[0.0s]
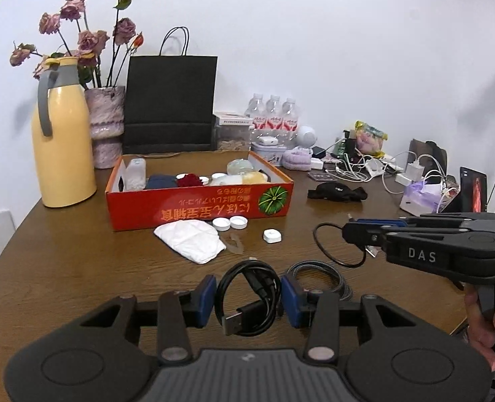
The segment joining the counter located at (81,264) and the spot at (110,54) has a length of 63.1 centimetres.
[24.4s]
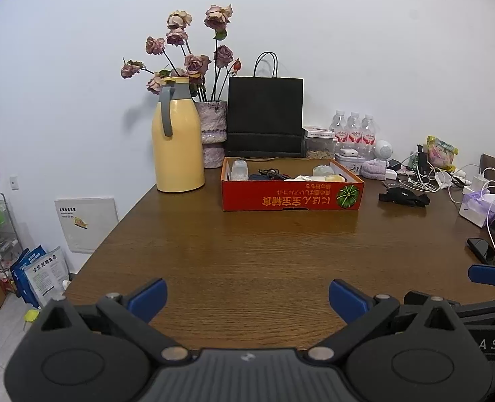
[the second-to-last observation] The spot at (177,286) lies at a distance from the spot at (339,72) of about 93.9 centimetres.
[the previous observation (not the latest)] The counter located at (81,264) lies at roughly 28.6 centimetres from the camera.
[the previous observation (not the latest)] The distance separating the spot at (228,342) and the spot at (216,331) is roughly 1.8 centimetres.
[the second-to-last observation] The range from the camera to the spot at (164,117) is 64.1 centimetres.
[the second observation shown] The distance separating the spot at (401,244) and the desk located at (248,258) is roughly 30.3 centimetres.
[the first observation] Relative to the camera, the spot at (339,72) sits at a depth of 83.7 centimetres.
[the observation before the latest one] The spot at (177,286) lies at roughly 28.3 centimetres from the camera.
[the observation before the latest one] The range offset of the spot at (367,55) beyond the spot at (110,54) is 25.8 centimetres.
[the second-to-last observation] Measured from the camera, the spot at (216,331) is 23.0 centimetres away.
